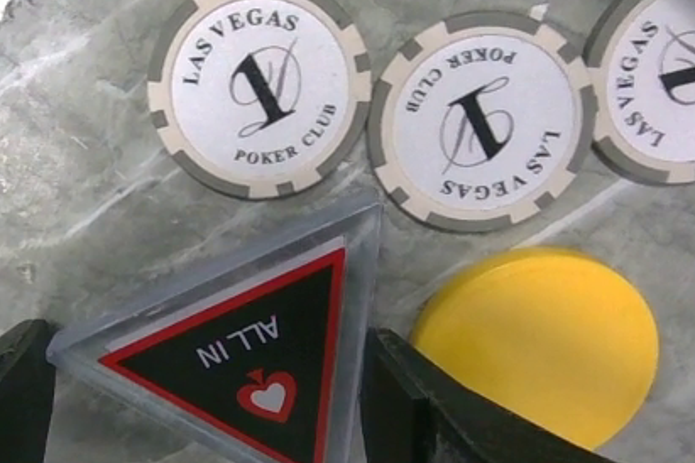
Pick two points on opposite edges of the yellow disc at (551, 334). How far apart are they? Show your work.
True size ≈ 4.7 cm
Edge pixels: (451, 280), (649, 387)
Apparent size = sqrt((649 - 451)^2 + (387 - 280)^2) = 225 px
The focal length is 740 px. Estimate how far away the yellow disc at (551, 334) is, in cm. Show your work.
Depth = focal length * true size / apparent size = 740 * 4.7 / 225 = 15.5 cm
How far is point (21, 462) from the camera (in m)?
0.121
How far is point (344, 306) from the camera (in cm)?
14.6
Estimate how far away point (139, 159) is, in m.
0.139
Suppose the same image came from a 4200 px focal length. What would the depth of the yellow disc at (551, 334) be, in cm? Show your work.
Depth = focal length * true size / apparent size = 4200 * 4.7 / 225 = 87.7 cm
